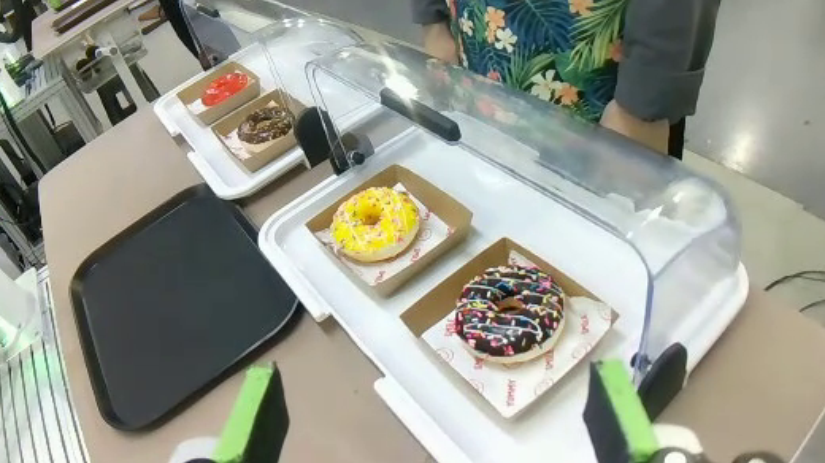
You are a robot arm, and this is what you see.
Operator: Is the yellow donut more than 23cm in width? (Y/N)
Robot: N
Operator: The black tray @ x=178, y=297 and the yellow donut @ x=375, y=225: distance? (in centimetres) No need to be exact. Reply in plain English.
Robot: In the real scene, the black tray @ x=178, y=297 and the yellow donut @ x=375, y=225 are separated by 26cm, point to point.
Operator: What's the camera depth reading for the yellow donut? (in centimetres) No need to be exact. Reply in plain English.
Robot: The yellow donut has a depth from the camera of 60cm.
